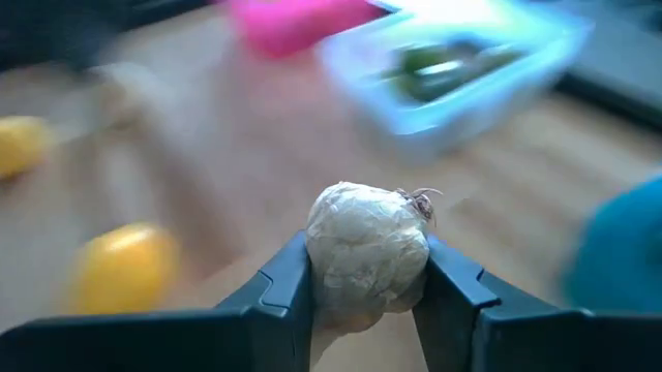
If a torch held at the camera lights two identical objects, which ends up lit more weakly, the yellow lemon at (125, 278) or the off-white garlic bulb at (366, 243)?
the yellow lemon
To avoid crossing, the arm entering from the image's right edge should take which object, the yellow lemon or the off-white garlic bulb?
the off-white garlic bulb
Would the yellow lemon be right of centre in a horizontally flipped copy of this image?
yes
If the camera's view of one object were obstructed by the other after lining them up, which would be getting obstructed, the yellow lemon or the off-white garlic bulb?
the yellow lemon
